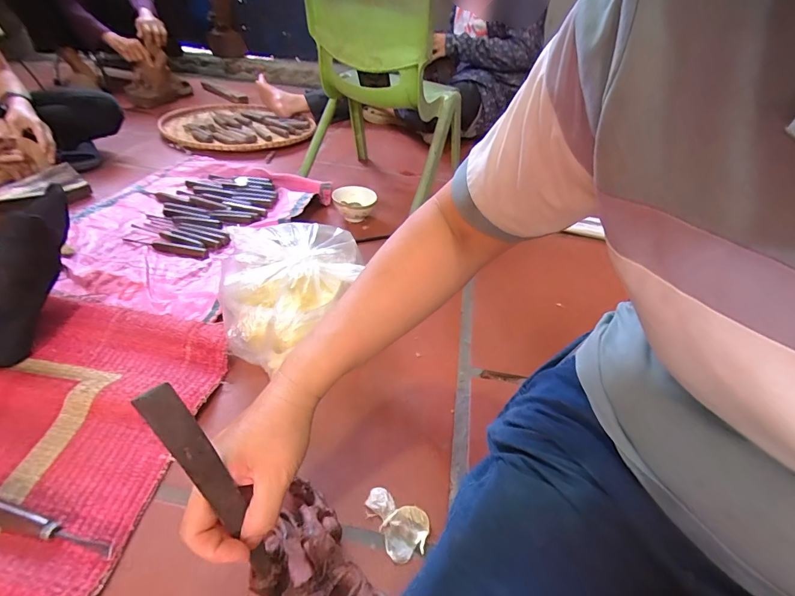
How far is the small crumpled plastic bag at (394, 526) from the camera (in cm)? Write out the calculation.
Edge pixels: (373, 488), (409, 560)
Real span across the view ~ 9.3 cm
Span in the image = sqrt((409 - 373)**2 + (560 - 488)**2) = 80 px
Focal length ~ 400 px
Depth = focal length * real span / span in the image = 400 * 9.3 / 80 = 46.5 cm
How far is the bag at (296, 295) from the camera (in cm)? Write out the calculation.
Edge pixels: (270, 226), (270, 375)
Real span across the view ~ 24.3 cm
Span in the image = 375 - 226 = 149 px
Depth = focal length * real span / span in the image = 400 * 24.3 / 149 = 65.2 cm
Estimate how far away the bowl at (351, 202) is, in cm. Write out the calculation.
Edge pixels: (331, 198), (377, 198)
Real span across the view ~ 11.2 cm
Span in the image = 377 - 331 = 46 px
Depth = focal length * real span / span in the image = 400 * 11.2 / 46 = 97.4 cm
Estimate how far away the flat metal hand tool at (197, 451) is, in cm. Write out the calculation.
Edge pixels: (140, 394), (241, 530)
Real span across the view ~ 10.8 cm
Span in the image = sqrt((241 - 140)**2 + (530 - 394)**2) = 169 px
Depth = focal length * real span / span in the image = 400 * 10.8 / 169 = 25.6 cm
